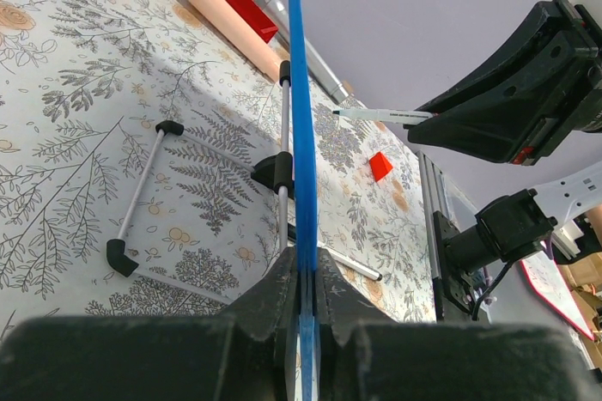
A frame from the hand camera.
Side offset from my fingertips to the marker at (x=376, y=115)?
Roughly 53 millimeters to the right for the marker at (x=376, y=115).
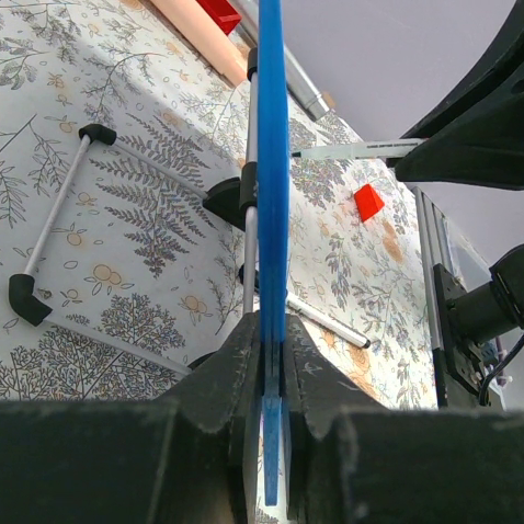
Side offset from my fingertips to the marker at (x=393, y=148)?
Roughly 70 millimeters to the right for the marker at (x=393, y=148).
